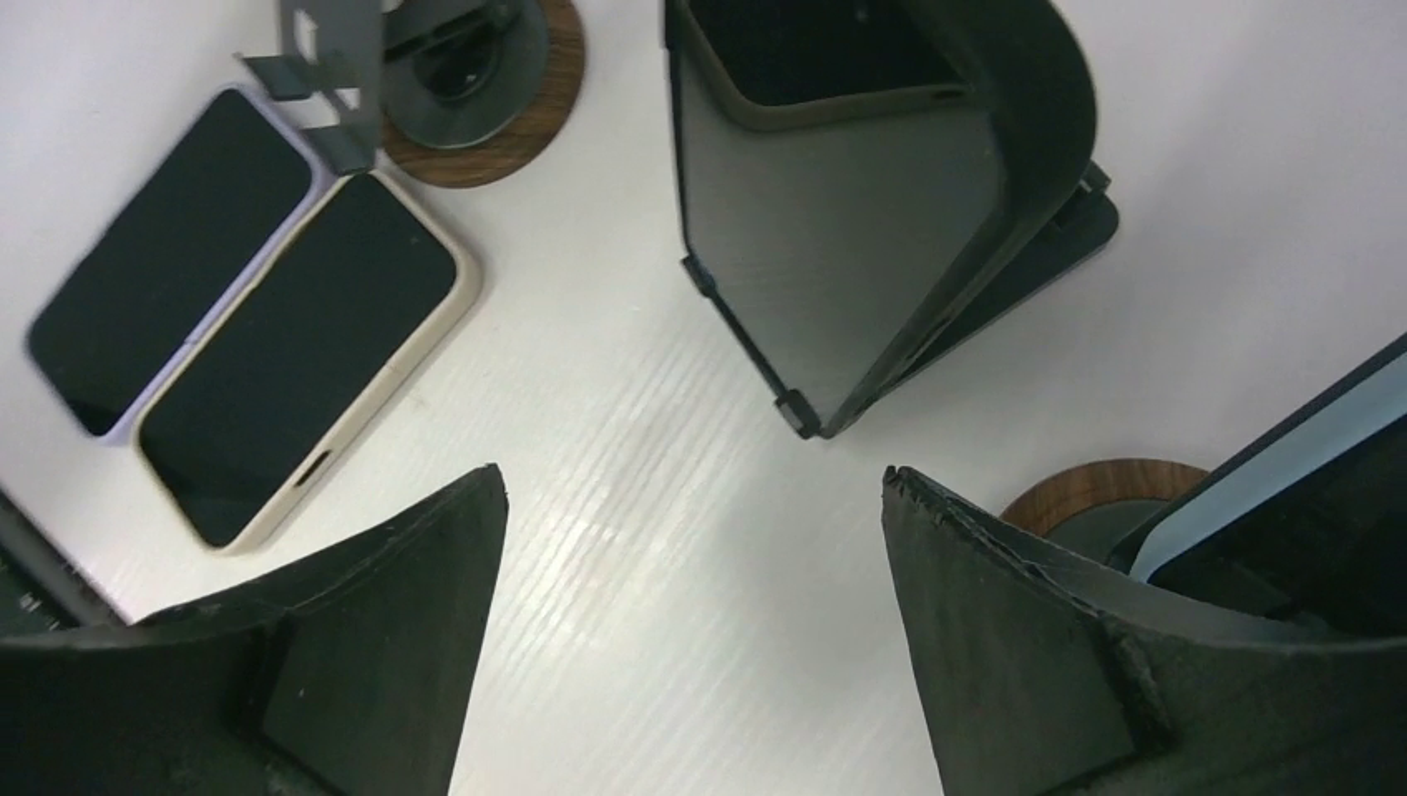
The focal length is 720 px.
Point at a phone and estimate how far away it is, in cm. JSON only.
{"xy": [364, 291], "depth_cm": 26.4}
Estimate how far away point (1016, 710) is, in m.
0.09
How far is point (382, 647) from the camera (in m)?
0.09
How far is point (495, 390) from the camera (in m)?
0.26
